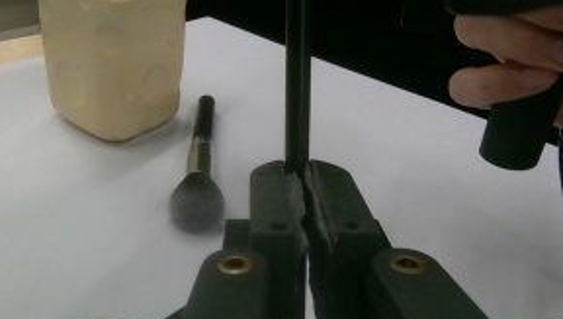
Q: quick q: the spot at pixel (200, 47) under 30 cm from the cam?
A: No.
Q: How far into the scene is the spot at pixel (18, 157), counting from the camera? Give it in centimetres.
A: 27.5 cm.
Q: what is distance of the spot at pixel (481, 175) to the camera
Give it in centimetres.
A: 38.9 cm.
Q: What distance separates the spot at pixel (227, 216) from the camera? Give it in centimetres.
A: 27.1 cm.
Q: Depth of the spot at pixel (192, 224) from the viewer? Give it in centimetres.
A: 25.1 cm.
